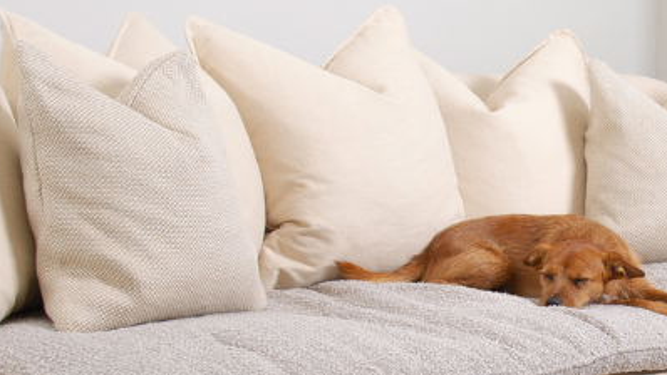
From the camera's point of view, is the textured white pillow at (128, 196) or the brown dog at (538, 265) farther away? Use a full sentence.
Of the brown dog at (538, 265) and the textured white pillow at (128, 196), the one with the larger depth is the brown dog.
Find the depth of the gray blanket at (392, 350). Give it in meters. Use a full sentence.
The distance from the camera to the gray blanket at (392, 350) is 2.073 m.
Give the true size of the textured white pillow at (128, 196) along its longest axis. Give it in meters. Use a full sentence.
The maximum extent of the textured white pillow at (128, 196) is roughly 0.578 m.
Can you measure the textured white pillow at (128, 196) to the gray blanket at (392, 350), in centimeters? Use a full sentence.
The 3D distance between the textured white pillow at (128, 196) and the gray blanket at (392, 350) comes to 51.9 cm.
